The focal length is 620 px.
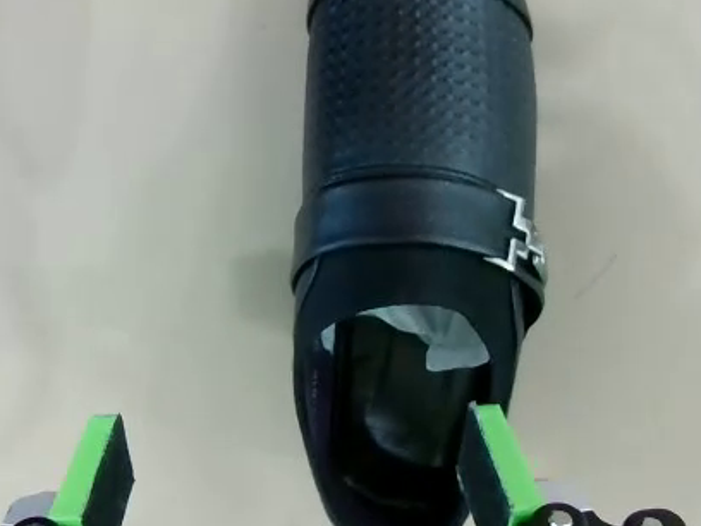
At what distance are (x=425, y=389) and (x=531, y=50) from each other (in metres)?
0.132

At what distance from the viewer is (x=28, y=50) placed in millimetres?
263

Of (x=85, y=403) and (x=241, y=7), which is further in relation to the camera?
(x=85, y=403)

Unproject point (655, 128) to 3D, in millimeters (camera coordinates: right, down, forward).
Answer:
(132, -57, 244)

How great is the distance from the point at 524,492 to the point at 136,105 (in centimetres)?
23.4

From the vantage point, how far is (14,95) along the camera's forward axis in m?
0.270

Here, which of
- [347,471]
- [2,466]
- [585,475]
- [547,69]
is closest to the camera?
[347,471]

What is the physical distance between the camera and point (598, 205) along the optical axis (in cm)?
25.5

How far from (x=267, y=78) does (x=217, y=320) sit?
114 mm

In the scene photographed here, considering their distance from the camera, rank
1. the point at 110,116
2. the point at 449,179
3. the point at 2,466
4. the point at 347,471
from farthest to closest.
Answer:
the point at 2,466 > the point at 110,116 > the point at 347,471 > the point at 449,179

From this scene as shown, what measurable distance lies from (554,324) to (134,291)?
198 millimetres

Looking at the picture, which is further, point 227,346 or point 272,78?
point 227,346

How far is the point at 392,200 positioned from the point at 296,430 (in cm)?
15.8

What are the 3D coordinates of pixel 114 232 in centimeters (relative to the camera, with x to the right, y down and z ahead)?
(-11.2, -1.4, 28.3)

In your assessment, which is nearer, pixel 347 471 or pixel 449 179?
pixel 449 179

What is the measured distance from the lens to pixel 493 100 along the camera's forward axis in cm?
19.7

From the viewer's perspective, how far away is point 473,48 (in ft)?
0.643

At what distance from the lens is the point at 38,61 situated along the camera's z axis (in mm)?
264

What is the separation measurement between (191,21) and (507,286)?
17.5cm

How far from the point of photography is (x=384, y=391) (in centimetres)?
21.0

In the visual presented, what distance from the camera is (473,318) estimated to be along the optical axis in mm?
184

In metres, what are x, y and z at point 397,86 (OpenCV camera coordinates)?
(0.016, -0.056, 0.193)

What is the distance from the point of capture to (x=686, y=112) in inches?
9.45
